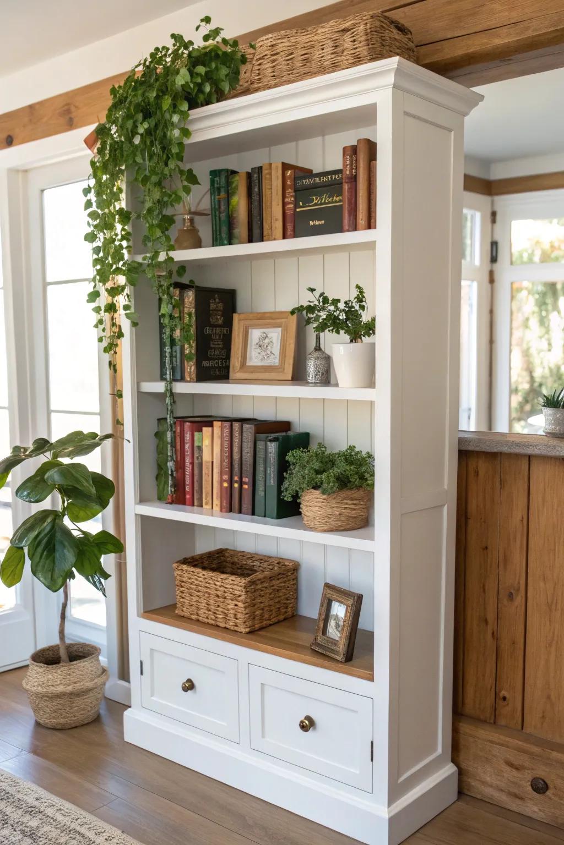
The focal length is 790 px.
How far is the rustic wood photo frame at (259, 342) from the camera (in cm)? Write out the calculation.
Edge pixels: (263, 312), (263, 381)
Actual span ~ 22.4 cm
Span in pixels = 381 - 312 = 69 px
Depth = focal length * actual span / span in pixels = 790 * 22.4 / 69 = 256.5 cm
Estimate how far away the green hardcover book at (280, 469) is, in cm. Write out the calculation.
Edge pixels: (288, 432), (285, 518)
Actual span ~ 26.1 cm
Span in pixels = sqrt((288 - 285)**2 + (518 - 432)**2) = 86 px
Depth = focal length * actual span / span in pixels = 790 * 26.1 / 86 = 239.8 cm
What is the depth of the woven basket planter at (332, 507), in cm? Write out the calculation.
Edge pixels: (300, 509), (371, 507)
Actual span ~ 19.9 cm
Span in pixels = sqrt((371 - 300)**2 + (509 - 507)**2) = 71 px
Depth = focal length * actual span / span in pixels = 790 * 19.9 / 71 = 221.4 cm
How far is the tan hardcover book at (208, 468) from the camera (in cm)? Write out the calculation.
Edge pixels: (207, 426), (207, 509)
Actual span ~ 27.1 cm
Span in pixels = 509 - 426 = 83 px
Depth = focal length * actual span / span in pixels = 790 * 27.1 / 83 = 257.9 cm
